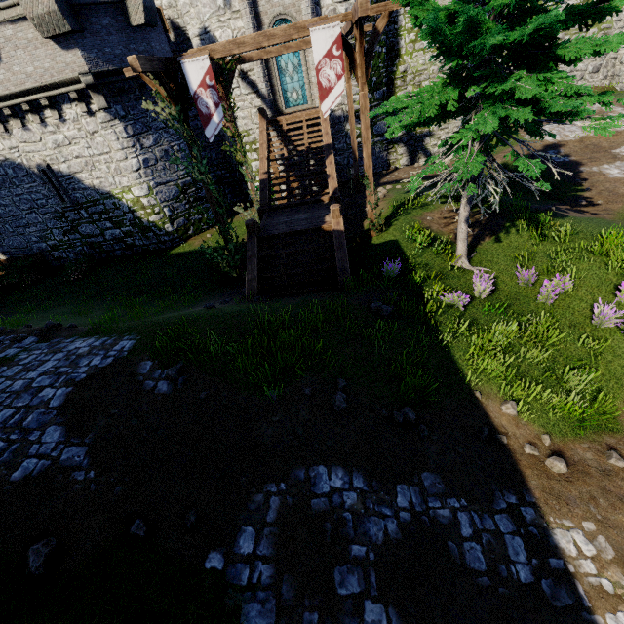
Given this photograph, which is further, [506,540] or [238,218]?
[238,218]

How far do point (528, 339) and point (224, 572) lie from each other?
7804mm

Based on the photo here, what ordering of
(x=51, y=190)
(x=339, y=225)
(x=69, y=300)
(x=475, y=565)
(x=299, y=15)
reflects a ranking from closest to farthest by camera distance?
(x=475, y=565)
(x=339, y=225)
(x=69, y=300)
(x=299, y=15)
(x=51, y=190)

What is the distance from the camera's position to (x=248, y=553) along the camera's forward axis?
417 cm

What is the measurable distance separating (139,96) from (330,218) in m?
12.3

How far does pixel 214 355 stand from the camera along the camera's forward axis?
645 cm

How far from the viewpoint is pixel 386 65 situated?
1842 cm

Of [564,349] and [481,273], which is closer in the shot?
[564,349]

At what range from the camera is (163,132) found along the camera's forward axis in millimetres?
16531

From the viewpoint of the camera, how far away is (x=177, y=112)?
9.77 metres

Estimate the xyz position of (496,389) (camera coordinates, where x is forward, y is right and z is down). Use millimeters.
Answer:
(6539, 3872, 1625)

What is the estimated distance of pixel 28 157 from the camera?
16.0 meters

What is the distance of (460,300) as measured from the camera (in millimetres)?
8391

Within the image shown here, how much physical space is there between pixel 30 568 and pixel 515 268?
12.5 m

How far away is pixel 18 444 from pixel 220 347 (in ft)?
11.4

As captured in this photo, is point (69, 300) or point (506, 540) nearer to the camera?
point (506, 540)

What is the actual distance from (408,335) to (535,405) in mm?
2845

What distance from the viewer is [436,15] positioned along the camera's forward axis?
602cm

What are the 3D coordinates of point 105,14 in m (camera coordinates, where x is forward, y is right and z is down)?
(13.23, -8.75, -12.63)

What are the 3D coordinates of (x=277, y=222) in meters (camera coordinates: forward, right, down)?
(12.02, -1.33, -3.44)

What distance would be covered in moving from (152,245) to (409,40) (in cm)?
1968

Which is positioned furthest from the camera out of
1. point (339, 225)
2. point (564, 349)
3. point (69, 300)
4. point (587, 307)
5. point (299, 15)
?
point (299, 15)

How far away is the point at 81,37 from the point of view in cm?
1298
